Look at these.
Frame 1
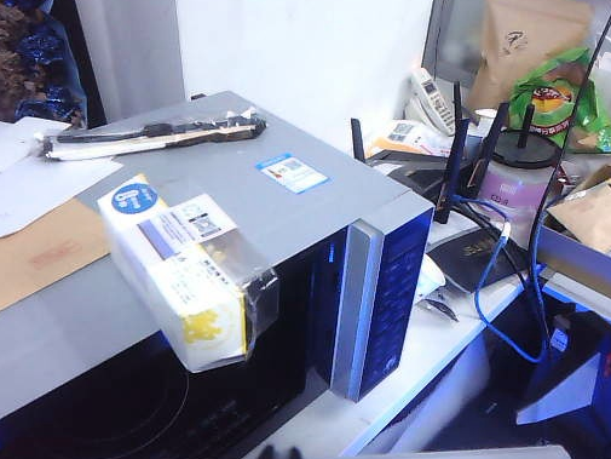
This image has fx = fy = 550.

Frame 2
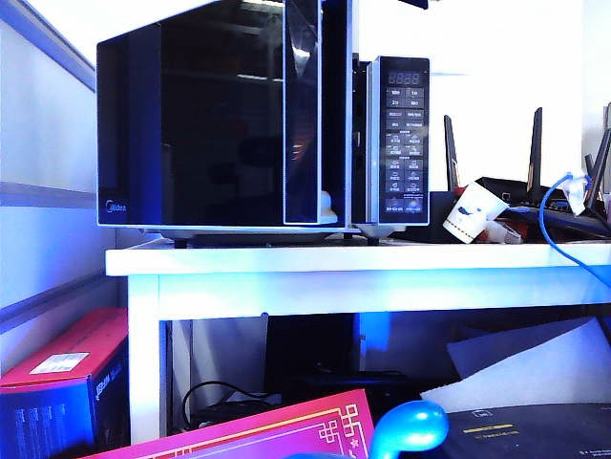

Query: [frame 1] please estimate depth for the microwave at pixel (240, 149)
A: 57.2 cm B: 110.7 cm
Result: A
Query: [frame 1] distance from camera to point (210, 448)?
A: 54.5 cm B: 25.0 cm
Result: A
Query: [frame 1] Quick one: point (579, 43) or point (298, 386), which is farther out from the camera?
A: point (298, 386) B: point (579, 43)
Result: B
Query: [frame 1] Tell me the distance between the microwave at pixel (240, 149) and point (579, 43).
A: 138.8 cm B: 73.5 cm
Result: B
